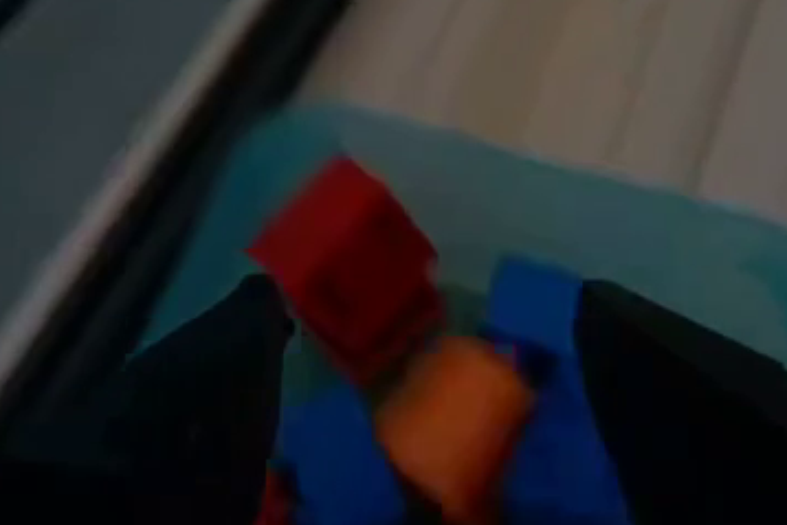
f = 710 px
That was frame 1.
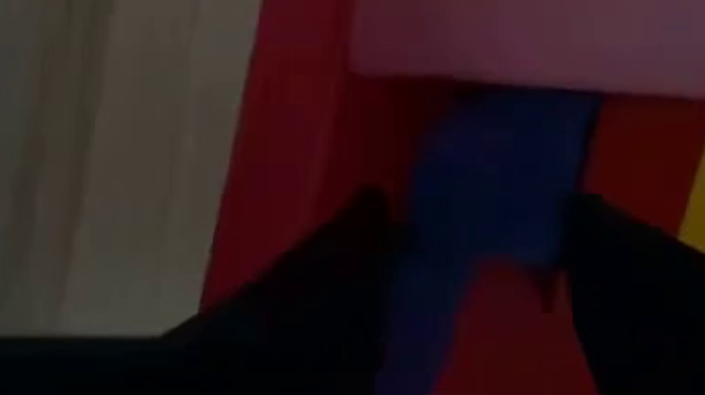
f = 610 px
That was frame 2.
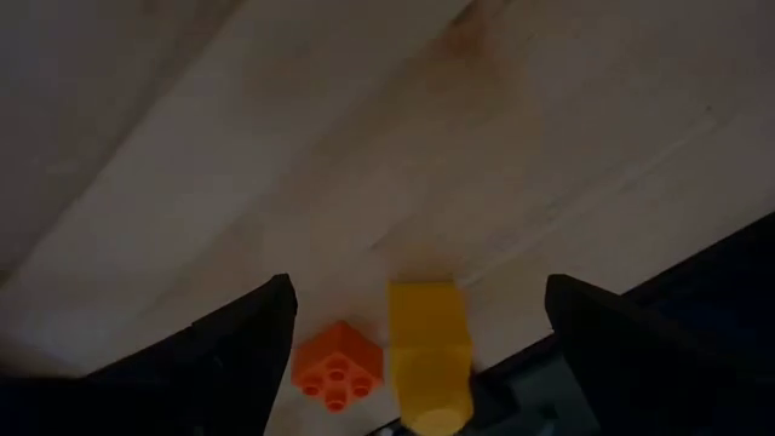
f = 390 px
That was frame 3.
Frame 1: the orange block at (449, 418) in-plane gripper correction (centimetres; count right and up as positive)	0.6, -4.3
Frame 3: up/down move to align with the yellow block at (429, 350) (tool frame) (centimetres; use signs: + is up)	-4.2
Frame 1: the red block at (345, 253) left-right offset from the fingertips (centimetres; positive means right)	-1.7
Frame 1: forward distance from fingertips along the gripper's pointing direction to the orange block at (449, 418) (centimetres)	3.2
